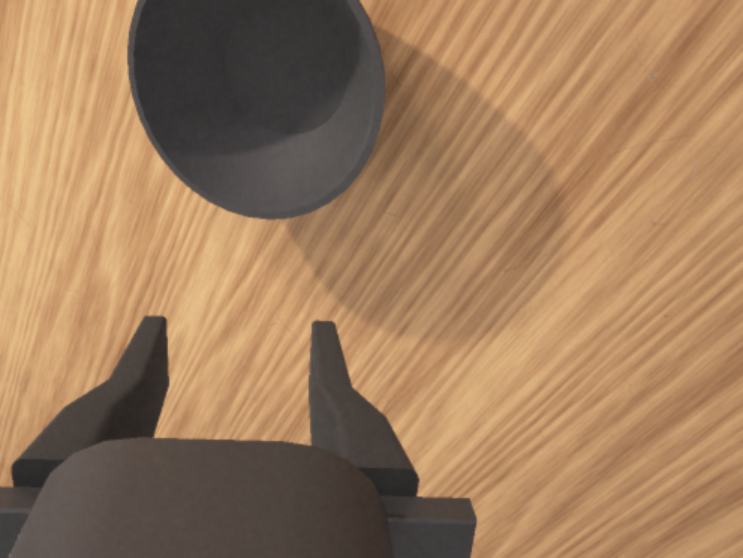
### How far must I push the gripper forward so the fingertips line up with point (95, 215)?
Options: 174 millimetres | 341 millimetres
174 millimetres

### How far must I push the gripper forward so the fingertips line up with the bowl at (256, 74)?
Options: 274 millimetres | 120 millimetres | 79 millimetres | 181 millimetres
120 millimetres

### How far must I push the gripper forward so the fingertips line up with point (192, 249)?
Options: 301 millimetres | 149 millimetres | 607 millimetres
149 millimetres

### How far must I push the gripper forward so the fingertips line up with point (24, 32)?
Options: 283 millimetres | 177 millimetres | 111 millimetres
177 millimetres

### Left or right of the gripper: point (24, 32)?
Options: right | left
left

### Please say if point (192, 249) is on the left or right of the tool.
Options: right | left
left

